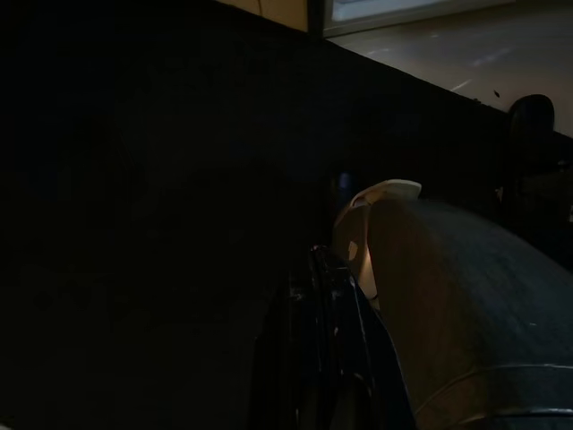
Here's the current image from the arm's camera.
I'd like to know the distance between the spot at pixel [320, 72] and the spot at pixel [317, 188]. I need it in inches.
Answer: 7.8
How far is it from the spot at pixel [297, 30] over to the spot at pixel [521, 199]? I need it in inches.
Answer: 19.2
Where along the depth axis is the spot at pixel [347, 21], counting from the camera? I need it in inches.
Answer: 22.7
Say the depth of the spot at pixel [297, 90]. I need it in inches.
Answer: 24.3
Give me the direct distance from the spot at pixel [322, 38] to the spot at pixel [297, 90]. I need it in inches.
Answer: 4.0
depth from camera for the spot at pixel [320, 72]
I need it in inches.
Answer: 23.9
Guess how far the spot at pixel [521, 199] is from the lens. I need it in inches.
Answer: 24.5
